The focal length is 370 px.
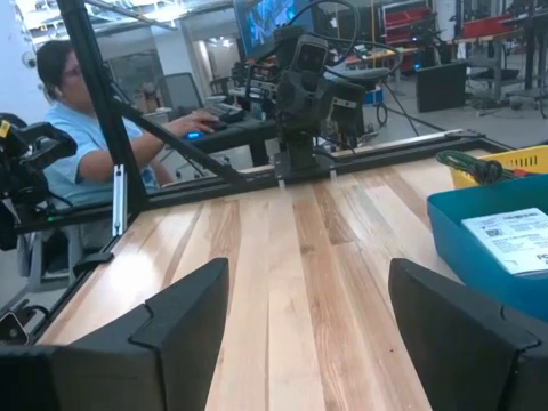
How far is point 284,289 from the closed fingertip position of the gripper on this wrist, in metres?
0.333

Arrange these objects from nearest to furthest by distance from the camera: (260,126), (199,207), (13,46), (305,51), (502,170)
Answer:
1. (502,170)
2. (305,51)
3. (199,207)
4. (260,126)
5. (13,46)

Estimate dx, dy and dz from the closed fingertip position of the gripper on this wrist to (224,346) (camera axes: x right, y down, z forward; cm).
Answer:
(-6.0, 11.9, 25.4)

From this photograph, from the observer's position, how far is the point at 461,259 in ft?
1.200

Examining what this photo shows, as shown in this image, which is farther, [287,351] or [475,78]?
[475,78]

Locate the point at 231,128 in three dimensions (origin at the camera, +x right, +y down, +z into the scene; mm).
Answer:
(-134, -241, 1165)

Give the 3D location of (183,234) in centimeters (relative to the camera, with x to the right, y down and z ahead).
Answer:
(-15.7, 5.0, 64.0)

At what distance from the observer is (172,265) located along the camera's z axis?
0.539m

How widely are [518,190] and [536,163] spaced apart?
150 millimetres

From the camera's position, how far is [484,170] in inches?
17.02

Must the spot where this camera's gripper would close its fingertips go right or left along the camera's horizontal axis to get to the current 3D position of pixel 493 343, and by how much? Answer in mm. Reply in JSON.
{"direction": "right", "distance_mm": 27}

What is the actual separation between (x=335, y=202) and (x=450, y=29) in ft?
13.193

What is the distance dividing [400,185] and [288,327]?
0.390 m

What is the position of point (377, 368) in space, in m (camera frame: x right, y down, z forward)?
(0.085, 0.135, 0.304)

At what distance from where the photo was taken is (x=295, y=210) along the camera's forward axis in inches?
25.37

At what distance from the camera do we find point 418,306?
88 millimetres

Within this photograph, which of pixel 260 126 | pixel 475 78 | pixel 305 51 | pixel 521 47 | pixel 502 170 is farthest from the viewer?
pixel 475 78

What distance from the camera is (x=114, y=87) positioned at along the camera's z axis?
28.06 inches

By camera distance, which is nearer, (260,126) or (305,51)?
(305,51)

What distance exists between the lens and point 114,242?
65.9 cm

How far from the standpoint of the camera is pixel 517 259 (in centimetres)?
34.2

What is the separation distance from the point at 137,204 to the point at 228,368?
0.537 m

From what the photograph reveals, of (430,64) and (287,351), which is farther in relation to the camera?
(430,64)

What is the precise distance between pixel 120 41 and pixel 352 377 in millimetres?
3685

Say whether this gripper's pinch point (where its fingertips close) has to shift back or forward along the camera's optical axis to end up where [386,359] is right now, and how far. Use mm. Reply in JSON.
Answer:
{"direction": "forward", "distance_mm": 202}

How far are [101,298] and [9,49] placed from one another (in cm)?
289.3

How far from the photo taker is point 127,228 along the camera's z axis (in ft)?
2.349
